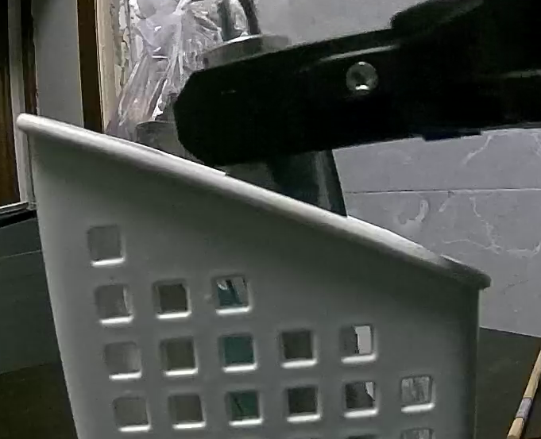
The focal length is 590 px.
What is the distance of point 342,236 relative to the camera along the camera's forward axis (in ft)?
0.294

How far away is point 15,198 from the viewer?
1899 mm

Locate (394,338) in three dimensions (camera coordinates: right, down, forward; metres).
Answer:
(0.019, 0.018, 0.091)

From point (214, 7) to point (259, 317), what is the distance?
681mm

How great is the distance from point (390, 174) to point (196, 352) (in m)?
0.602

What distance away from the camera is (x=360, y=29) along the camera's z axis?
26.80 inches

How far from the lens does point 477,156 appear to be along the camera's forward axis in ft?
1.893

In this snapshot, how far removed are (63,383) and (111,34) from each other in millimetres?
609

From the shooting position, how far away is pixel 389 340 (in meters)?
0.091

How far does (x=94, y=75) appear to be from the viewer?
3.114 ft

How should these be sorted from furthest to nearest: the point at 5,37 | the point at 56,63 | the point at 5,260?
the point at 5,37
the point at 56,63
the point at 5,260

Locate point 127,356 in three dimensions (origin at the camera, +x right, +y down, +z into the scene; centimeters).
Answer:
(-2.4, 2.2, 9.5)

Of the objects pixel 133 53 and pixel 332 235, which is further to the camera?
pixel 133 53

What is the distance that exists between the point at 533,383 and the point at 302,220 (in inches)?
15.23

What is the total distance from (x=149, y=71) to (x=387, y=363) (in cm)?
61.7

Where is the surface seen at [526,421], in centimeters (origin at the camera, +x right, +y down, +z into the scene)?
(16.8, 12.7, 34.8)

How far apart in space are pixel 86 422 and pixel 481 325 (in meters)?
0.557

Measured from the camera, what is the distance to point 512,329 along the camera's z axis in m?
0.558

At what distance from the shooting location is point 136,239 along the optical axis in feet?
0.302

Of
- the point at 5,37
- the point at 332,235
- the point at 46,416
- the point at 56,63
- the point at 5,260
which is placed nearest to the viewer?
the point at 332,235

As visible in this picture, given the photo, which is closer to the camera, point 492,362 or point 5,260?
point 492,362

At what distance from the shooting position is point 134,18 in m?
0.861

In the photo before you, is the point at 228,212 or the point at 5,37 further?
the point at 5,37
